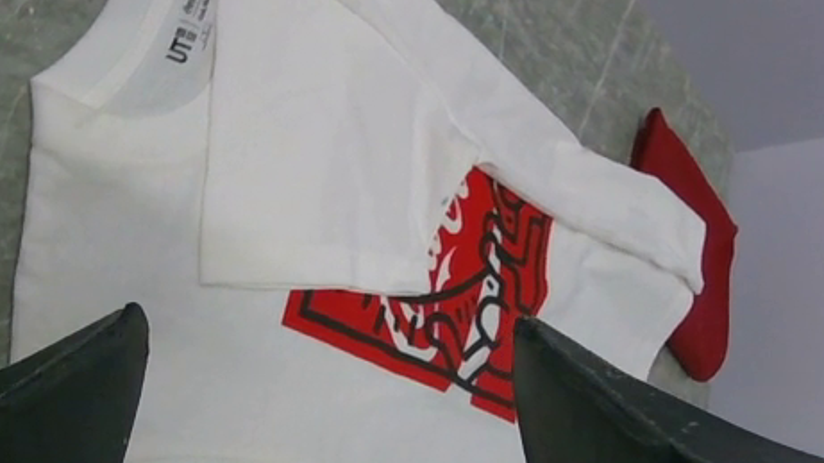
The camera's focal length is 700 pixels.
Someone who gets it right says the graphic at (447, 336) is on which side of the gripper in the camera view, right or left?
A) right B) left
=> A)
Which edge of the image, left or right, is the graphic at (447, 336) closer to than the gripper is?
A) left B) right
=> B)
